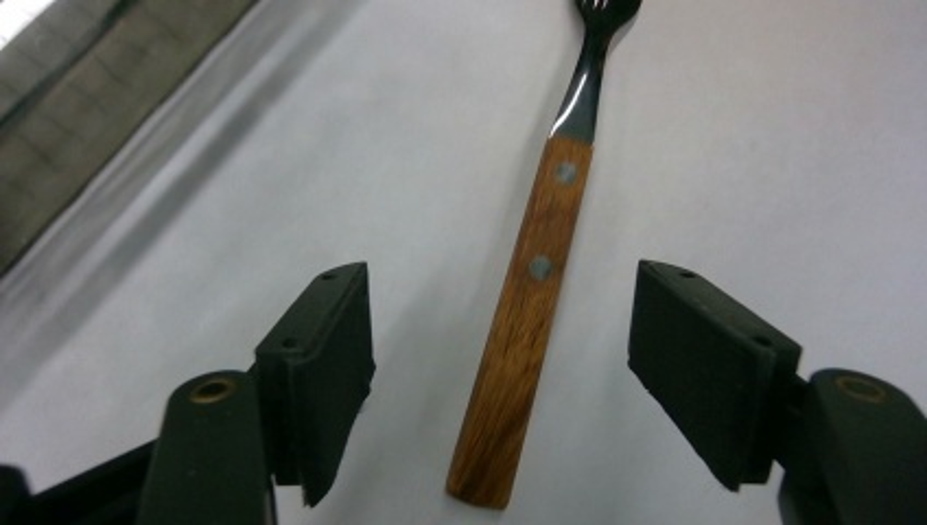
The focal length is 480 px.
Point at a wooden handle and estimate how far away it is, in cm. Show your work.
Pixel: (525, 329)
Opposite edges: (494, 314), (549, 328)
Size in the image = sqrt((549 - 494)^2 + (328 - 314)^2) = 57 px
Physical size ≈ 1.5 cm
Distance from the camera = focal length * physical size / size in the image = 480 * 1.5 / 57 = 12.6 cm
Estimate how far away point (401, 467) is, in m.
0.123
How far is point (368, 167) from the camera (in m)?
0.139
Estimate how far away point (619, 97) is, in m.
0.146
